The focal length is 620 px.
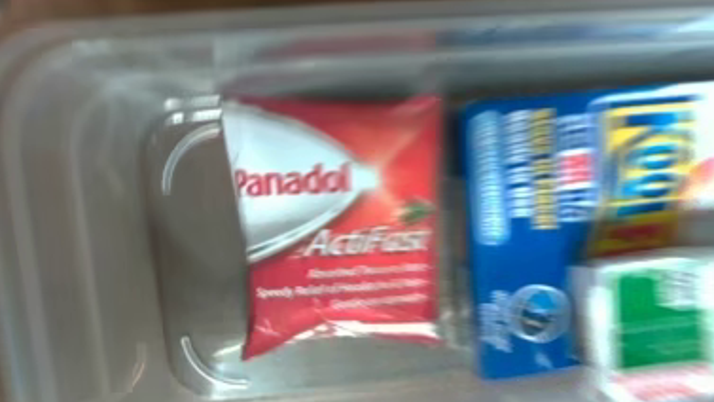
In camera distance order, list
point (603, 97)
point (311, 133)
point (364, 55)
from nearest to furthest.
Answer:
point (311, 133)
point (603, 97)
point (364, 55)

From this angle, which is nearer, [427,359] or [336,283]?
[336,283]

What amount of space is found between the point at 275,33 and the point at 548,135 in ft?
0.35

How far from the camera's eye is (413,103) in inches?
7.99

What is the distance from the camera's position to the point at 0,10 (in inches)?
8.88

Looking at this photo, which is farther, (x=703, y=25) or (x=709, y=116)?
(x=703, y=25)

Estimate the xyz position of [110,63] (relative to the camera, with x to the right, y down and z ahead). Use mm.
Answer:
(-89, -49, 231)

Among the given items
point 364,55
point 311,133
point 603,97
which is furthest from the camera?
point 364,55

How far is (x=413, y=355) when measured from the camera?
0.814 ft

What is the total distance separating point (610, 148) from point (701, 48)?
0.261 ft

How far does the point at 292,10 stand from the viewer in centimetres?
23.7

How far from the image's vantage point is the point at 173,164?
0.768 feet

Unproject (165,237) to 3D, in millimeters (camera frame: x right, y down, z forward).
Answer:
(-72, 14, 235)

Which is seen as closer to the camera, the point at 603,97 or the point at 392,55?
the point at 603,97

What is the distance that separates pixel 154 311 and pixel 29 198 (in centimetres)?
6.1

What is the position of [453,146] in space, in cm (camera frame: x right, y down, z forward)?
(3.4, -1.9, 21.9)

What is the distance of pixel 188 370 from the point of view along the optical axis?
0.24m

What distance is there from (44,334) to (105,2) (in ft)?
0.41

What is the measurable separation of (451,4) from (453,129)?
0.06 meters

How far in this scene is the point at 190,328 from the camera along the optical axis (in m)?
0.24

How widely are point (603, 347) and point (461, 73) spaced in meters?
0.12

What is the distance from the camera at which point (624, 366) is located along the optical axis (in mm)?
200

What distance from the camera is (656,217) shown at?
222mm
